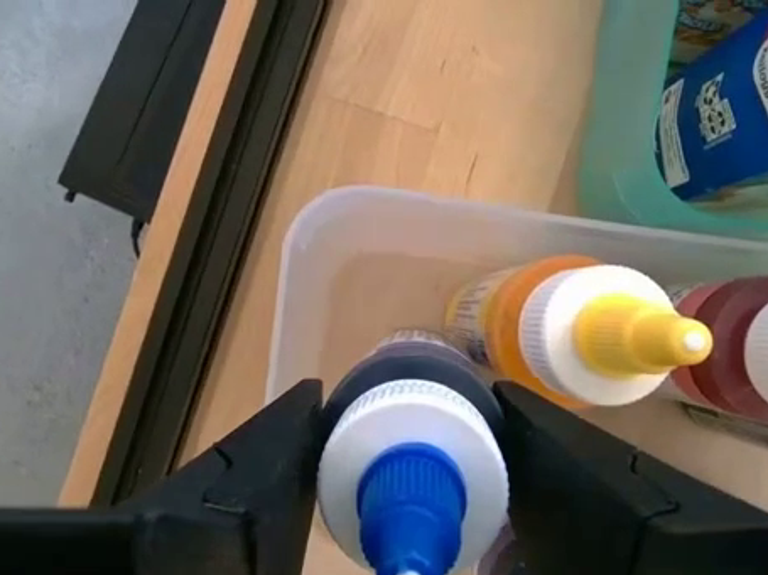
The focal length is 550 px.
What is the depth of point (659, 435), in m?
0.20
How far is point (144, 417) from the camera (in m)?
0.18
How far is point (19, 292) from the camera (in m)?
1.04
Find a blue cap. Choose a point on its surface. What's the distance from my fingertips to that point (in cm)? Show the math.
Where the fingertips would meet: pixel (405, 404), depth ≈ 11.0 cm
Blue cap: pixel (411, 488), depth ≈ 7.0 cm
Forward = object depth - fingertip depth = 7.0 - 11.0 = -4.0 cm
Right of the fingertips ≈ -0.3 cm
Down from the fingertips ≈ 0.4 cm
Total distance = √(forward² + right² + down²) = √((-4.0)² + (-0.3)² + 0.4²) = 4.0 cm
